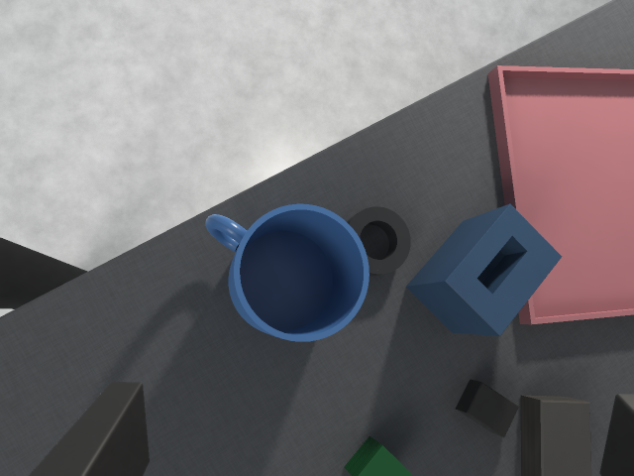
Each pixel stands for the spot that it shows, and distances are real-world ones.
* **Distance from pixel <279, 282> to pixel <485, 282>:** 6 inches
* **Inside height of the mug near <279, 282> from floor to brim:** 3 inches
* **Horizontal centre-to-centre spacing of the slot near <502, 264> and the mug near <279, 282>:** 6 inches
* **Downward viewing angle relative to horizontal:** 75 deg
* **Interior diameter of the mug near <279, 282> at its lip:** 3 inches
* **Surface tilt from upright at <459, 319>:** 0 deg
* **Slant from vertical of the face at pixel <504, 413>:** 90 deg
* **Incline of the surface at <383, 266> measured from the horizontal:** 0 deg
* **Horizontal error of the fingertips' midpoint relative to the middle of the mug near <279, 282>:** 2 inches
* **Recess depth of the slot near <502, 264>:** 1 inch
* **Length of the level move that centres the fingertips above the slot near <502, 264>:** 8 inches
